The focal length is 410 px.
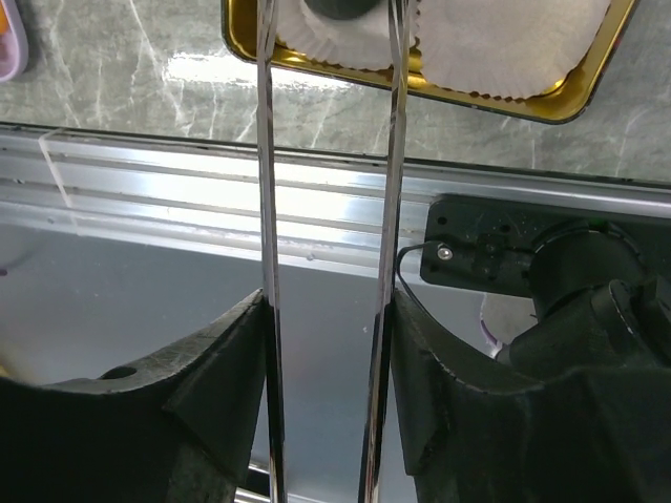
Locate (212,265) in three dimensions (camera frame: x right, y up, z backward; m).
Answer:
(-0.106, -0.012, -0.358)

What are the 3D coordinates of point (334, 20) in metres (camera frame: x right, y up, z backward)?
(-0.001, 0.122, -0.215)

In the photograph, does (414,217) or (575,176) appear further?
(414,217)

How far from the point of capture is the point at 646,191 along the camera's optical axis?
9.44 inches

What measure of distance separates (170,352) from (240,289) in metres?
0.278

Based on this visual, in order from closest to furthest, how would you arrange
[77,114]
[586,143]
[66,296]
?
[586,143]
[77,114]
[66,296]

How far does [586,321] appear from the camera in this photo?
0.162 m

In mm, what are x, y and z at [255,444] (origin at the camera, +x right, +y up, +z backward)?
(-100, -241, -516)

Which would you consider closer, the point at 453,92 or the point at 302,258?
the point at 453,92

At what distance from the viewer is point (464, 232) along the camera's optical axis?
10.86 inches

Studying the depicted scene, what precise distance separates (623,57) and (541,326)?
0.145m

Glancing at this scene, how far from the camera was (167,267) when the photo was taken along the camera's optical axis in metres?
0.373

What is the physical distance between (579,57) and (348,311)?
23.8cm

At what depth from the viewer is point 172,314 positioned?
40.7cm

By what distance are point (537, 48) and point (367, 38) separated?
0.088m

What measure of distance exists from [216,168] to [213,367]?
0.241m

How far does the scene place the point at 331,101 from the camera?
255mm

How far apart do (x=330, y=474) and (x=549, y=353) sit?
428 mm

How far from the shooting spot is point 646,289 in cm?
16.9

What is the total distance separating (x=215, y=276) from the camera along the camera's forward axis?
36.5 centimetres

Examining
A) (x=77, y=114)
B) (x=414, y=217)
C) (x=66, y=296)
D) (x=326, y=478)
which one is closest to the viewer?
(x=414, y=217)

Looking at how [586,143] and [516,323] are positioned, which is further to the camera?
[516,323]

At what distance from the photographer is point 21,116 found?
32.0 cm
